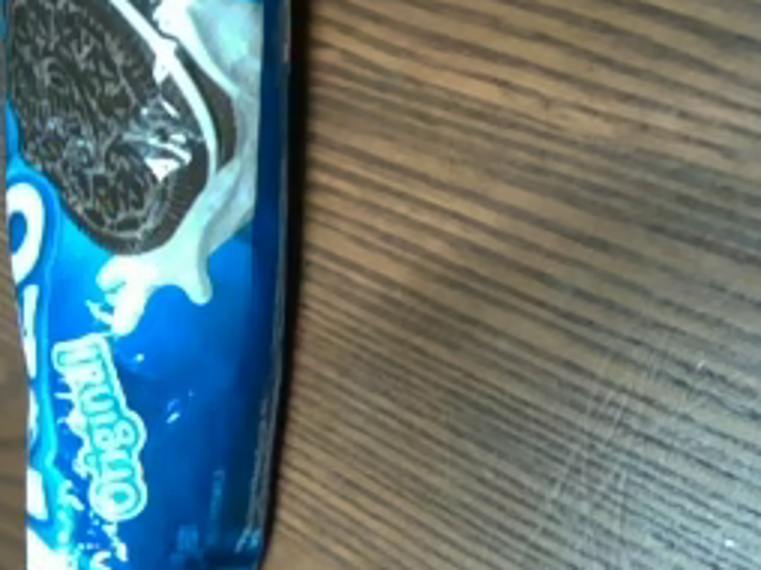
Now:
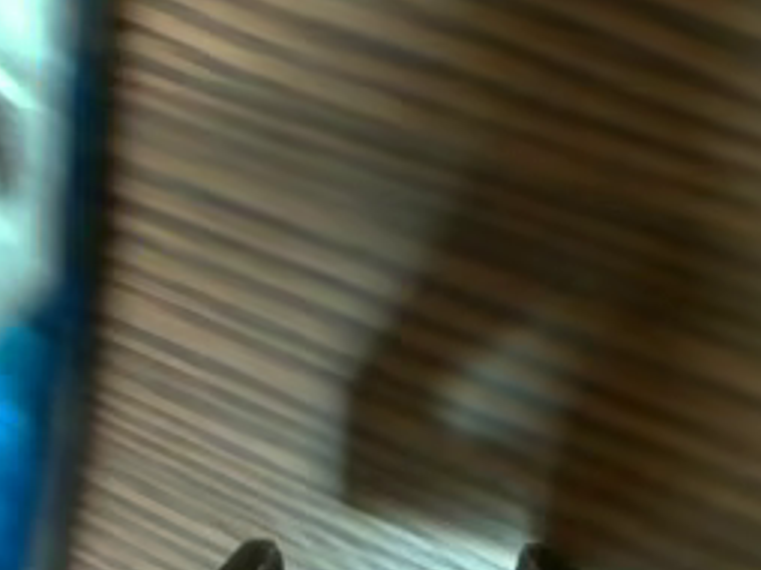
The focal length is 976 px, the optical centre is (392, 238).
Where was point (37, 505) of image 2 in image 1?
[264, 373]
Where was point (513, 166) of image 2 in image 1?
[568, 129]
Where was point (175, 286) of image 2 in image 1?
[352, 220]
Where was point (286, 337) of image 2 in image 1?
[425, 257]
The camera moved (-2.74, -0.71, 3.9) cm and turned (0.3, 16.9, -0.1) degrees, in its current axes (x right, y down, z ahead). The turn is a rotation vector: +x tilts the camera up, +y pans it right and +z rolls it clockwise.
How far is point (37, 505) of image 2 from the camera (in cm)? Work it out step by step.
In image 1: (264, 373)
Lens distortion: small
Without the rotation = (264, 373) rotated by (-0.3, -16.9, 0.1) degrees = (-51, 390)
Parallax in y = 390 - 505 = -115 px
Pixels from centre = 390 - 238 = 152 px
Depth = (focal length × move down - pixels from centre × move ahead) / parallax = (976 × (-0.71) - 152 × 3.9) / (-115) = (-692.96 - 592.8) / (-115) = -1285.76 / (-115) = 11.2 cm
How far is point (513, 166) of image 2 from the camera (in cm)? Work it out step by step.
In image 1: (568, 129)
Lens distortion: small
Without the rotation = (568, 129) rotated by (-0.3, -16.9, 0.1) degrees = (278, 135)
Parallax in x = 278 - 513 = -235 px
Pixels from centre = 278 - 392 = -114 px
Depth = (focal length × move right - pixels from centre × move ahead) / parallax = (976 × (-2.74) - (-114) × 3.9) / (-235) = (-2674.24 - (-444.6)) / (-235) = -2229.64 / (-235) = 9.5 cm
